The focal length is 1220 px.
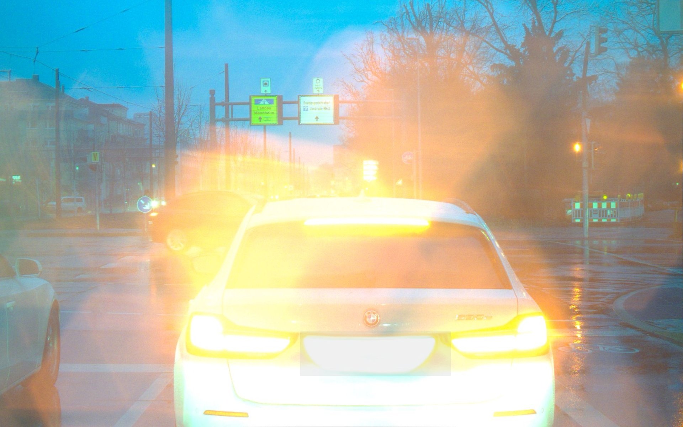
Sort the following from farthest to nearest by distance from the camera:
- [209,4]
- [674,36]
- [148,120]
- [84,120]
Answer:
[209,4], [84,120], [148,120], [674,36]

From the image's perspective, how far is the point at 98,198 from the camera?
49.5m

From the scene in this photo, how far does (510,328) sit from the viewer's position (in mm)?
5222

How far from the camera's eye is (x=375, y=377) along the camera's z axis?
515cm

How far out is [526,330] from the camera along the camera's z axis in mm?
5227

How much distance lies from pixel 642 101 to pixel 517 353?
12.7 metres

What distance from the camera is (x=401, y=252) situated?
523 centimetres

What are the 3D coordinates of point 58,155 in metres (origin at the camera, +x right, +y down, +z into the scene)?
(-11.29, -2.15, 49.03)

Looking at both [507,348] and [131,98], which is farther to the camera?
[131,98]

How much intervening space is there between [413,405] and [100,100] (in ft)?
135

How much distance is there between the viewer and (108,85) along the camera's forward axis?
44.9 metres

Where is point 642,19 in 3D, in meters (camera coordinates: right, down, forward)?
(4.26, -2.64, 17.09)

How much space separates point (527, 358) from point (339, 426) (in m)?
0.85

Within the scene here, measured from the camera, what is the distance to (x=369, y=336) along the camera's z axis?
5.18 metres

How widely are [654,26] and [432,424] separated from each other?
1298 centimetres

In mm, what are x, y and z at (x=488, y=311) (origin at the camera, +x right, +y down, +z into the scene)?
(637, 434, 5203)

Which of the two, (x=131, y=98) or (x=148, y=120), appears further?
(x=131, y=98)

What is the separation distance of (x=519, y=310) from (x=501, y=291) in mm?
110

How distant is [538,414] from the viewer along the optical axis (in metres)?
5.20

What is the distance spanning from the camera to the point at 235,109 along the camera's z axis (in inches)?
2746

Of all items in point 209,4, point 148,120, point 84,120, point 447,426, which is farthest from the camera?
point 209,4

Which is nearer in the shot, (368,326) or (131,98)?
(368,326)

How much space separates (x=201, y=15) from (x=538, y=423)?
65.4 meters
